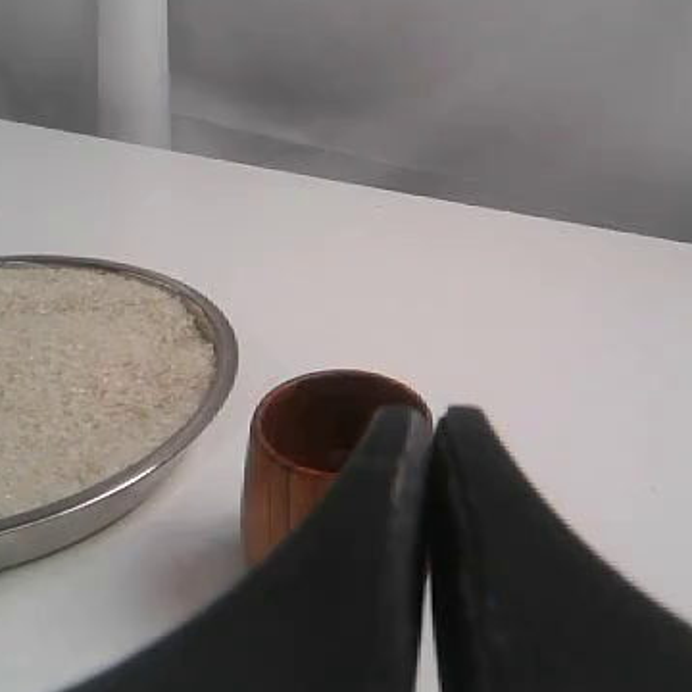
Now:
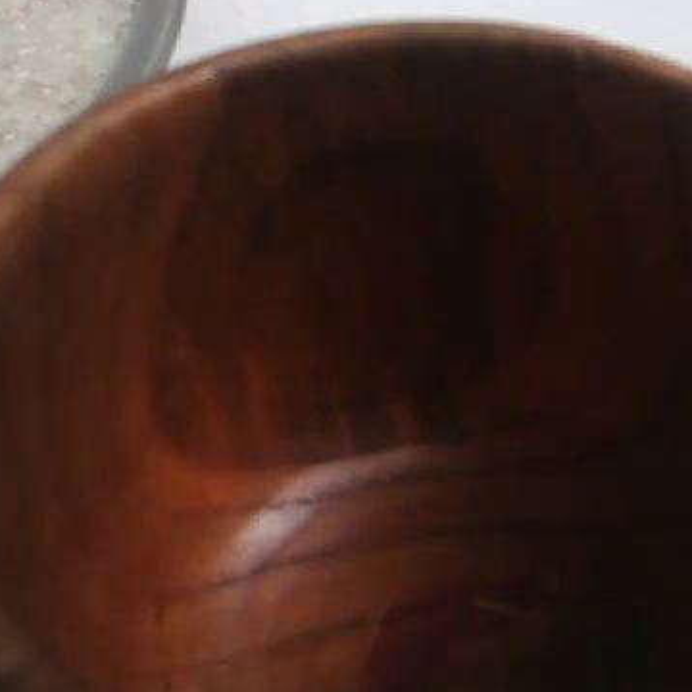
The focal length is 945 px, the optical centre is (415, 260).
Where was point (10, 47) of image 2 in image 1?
[163, 364]
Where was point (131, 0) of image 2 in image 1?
[211, 346]
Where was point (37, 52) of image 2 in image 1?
[175, 366]
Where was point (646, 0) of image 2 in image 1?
[421, 340]
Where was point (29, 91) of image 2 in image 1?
[177, 381]
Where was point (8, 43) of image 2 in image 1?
[161, 363]
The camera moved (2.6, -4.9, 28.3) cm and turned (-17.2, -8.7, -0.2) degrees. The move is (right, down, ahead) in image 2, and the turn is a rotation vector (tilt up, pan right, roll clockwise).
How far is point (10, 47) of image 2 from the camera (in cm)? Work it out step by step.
Same point in image 1: (163, 364)
Lens distortion: small
With the camera's turn undone = (163, 364) rotated by (17.2, 8.7, 0.2) degrees = (311, 78)
Disparity in x = 311 − 10 = 301 px
Pixels from centre = 311 − 415 = -104 px
Depth = (focal length × move right − pixels from centre × move ahead) ÷ disparity = (945 × 2.6 − (-104) × 28.3) ÷ 301 = (2457 − (-2943.2)) ÷ 301 = 5400.2 ÷ 301 = 17.9 cm
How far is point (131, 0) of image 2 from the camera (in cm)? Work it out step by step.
Same point in image 1: (211, 346)
Lens distortion: small
With the camera's turn undone = (211, 346) rotated by (17.2, 8.7, 0.2) degrees = (356, 59)
Disparity in x = 356 − 131 = 225 px
Pixels from centre = 356 − 415 = -59 px
Depth = (focal length × move right − pixels from centre × move ahead) ÷ disparity = (945 × 2.6 − (-59) × 28.3) ÷ 225 = (2457 − (-1669.7)) ÷ 225 = 4126.7 ÷ 225 = 18.3 cm
